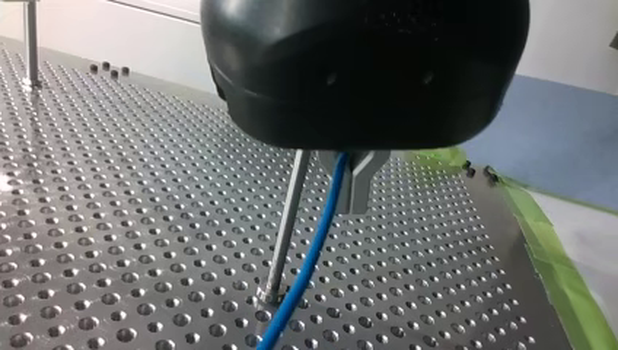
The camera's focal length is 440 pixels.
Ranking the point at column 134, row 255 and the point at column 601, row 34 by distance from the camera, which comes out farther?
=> the point at column 601, row 34
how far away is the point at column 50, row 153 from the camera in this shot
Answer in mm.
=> approx. 367 millimetres
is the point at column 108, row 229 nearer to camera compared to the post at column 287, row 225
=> no
